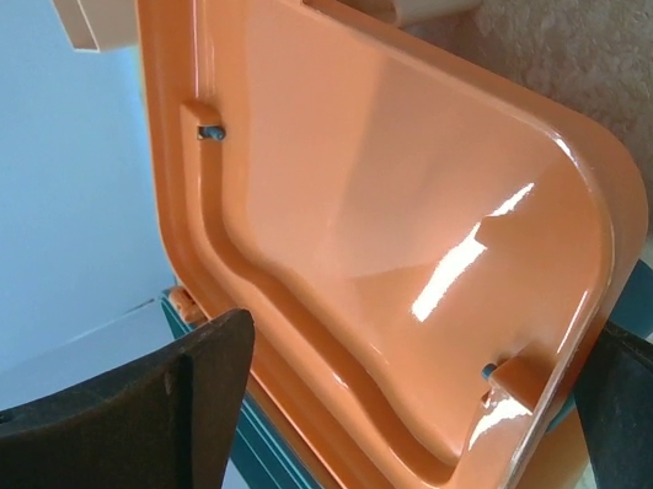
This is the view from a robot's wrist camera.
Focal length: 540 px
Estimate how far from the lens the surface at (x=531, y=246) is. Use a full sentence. Relative to the camera, the surface at (x=531, y=246) sits at a depth of 128 mm.
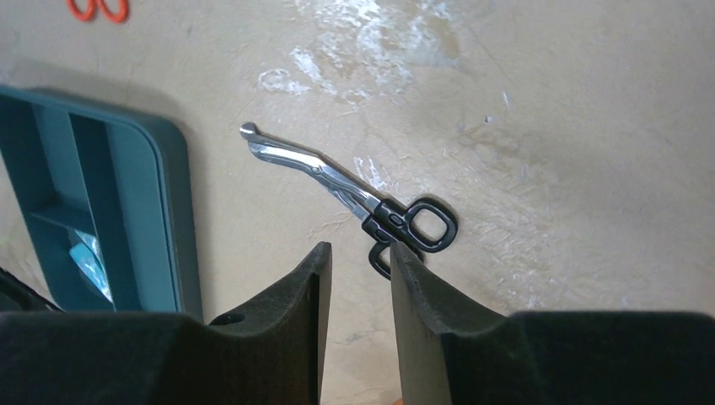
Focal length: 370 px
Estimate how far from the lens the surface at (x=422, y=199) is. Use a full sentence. Relative to the camera, the surface at (x=422, y=199) sits at a depth of 213 mm.
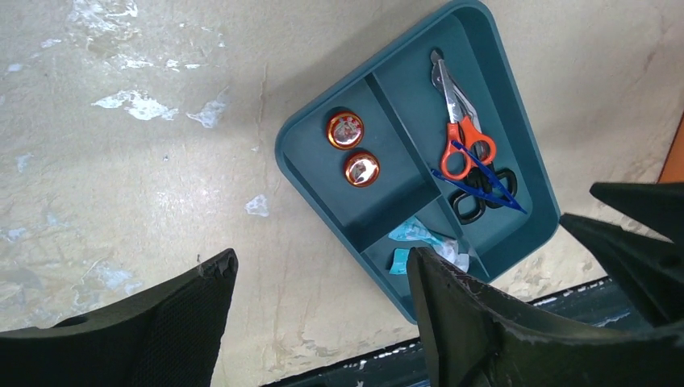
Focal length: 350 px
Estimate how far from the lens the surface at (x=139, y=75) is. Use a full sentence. Relative to the camera, the surface at (x=139, y=75) sits at a depth of 193 mm.
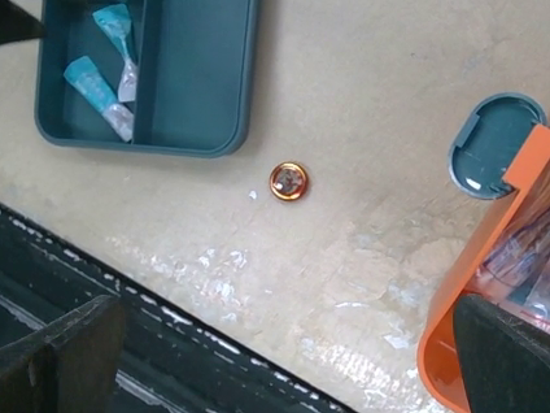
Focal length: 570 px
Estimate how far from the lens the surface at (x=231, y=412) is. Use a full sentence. Relative to the camera, the surface at (x=231, y=412) sits at a depth of 389 mm.
